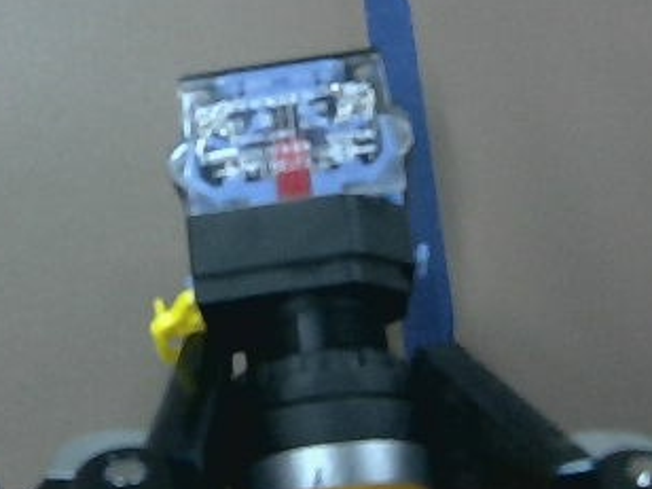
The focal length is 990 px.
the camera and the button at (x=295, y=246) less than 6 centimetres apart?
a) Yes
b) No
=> b
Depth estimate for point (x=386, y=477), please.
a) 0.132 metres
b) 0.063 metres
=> a
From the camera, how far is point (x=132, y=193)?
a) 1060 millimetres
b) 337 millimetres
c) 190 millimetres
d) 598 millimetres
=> c
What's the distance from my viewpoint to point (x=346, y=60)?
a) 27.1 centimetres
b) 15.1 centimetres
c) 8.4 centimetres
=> b
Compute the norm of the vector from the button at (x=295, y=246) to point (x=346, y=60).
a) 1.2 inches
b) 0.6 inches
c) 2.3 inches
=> a
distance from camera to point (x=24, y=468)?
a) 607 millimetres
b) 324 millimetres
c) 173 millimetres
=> c
